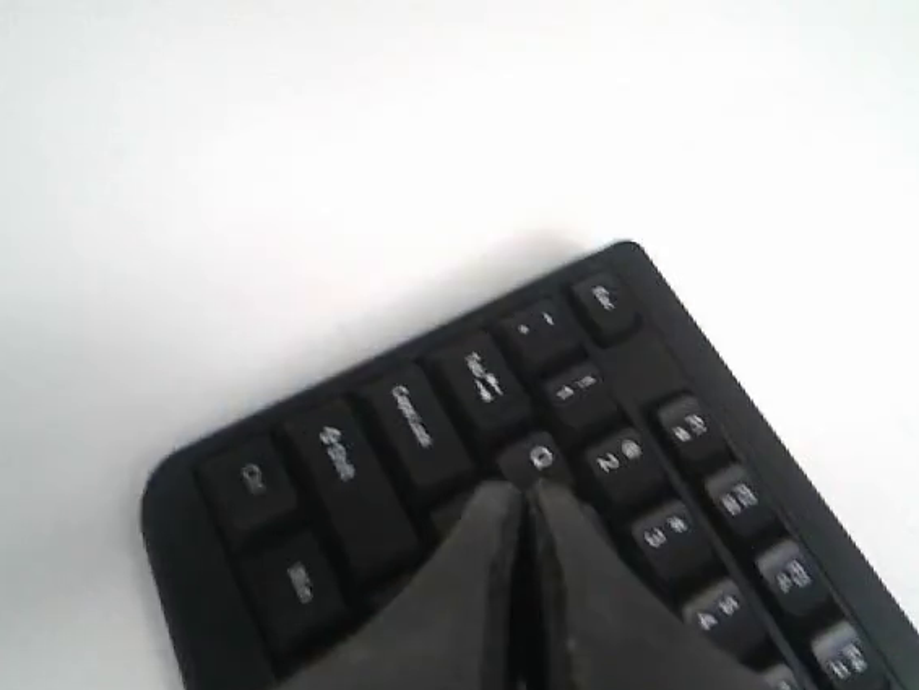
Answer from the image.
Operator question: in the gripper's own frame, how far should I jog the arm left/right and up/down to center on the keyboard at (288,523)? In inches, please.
2.0 inches to the left, 0.9 inches down.
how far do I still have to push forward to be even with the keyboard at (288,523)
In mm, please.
53 millimeters.
